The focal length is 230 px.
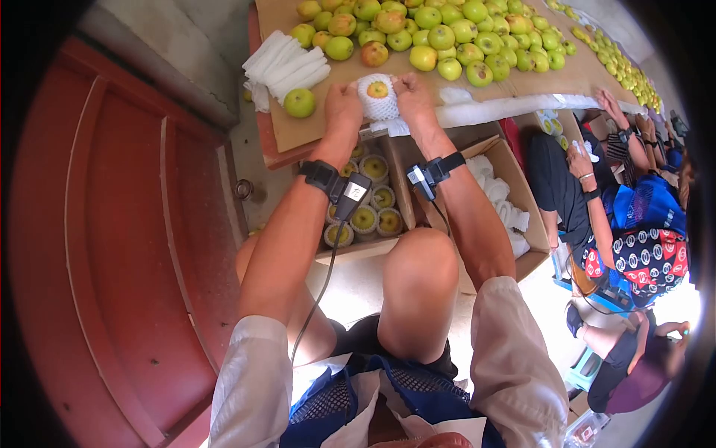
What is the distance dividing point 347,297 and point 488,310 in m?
0.64

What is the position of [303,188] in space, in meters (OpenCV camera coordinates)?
(-0.067, -0.055, 0.282)

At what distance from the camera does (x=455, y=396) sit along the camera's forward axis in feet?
0.73

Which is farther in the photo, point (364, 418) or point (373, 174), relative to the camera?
point (373, 174)

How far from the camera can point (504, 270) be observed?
0.923ft

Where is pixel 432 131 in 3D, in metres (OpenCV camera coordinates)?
(0.114, -0.149, 0.305)

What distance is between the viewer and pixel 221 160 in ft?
2.52

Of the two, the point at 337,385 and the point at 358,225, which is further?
the point at 358,225

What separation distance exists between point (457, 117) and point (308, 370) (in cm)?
57.1

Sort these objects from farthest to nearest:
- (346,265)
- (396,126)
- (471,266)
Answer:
(346,265)
(396,126)
(471,266)

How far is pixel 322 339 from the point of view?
40.6 centimetres

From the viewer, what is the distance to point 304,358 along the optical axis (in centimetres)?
37.7

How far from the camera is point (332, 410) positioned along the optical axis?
0.22m

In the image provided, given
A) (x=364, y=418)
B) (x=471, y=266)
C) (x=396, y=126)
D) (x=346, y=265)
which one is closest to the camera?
(x=364, y=418)

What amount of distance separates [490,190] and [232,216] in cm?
88.2

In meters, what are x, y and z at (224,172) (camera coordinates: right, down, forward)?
(-0.516, -0.235, 0.773)

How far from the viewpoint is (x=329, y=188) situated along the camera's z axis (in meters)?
0.30

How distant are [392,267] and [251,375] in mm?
212

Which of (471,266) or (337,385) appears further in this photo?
(471,266)

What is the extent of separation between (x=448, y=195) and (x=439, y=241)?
3.48 inches

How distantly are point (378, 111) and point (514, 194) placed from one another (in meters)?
0.54

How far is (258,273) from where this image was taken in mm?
246

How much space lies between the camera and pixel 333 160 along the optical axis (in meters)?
0.30
